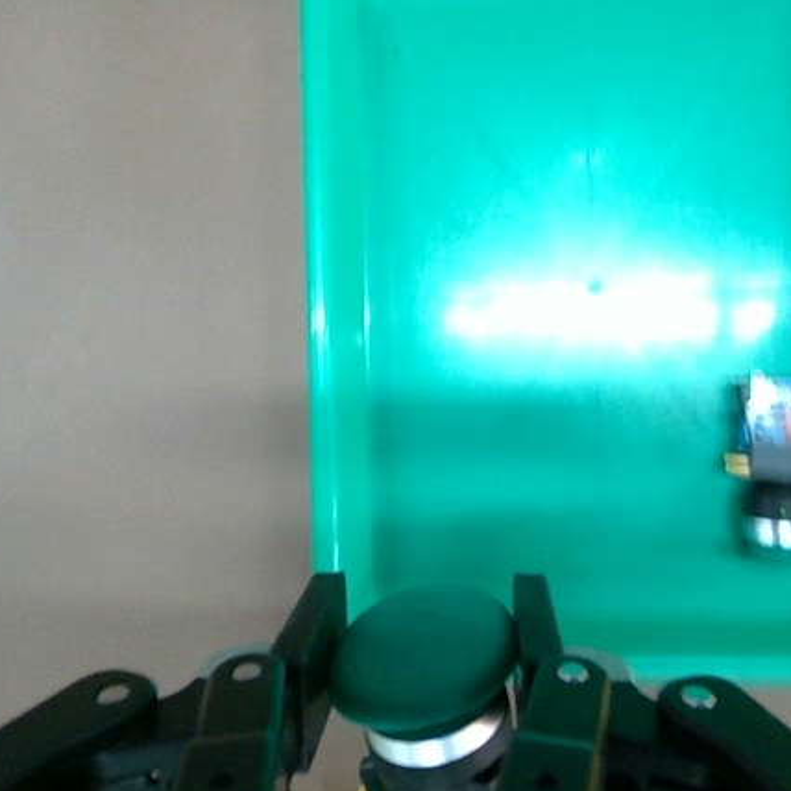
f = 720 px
In this shot, the vertical image direction of the green tray at (608, 165) with respect to the green-capped push-button at (424, 660) is up.
the depth move for the green-capped push-button at (424, 660) to reach the green tray at (608, 165), relative to the camera, is farther
Horizontal move in the image needed to bring the green-capped push-button at (424, 660) to the green tray at (608, 165): right.
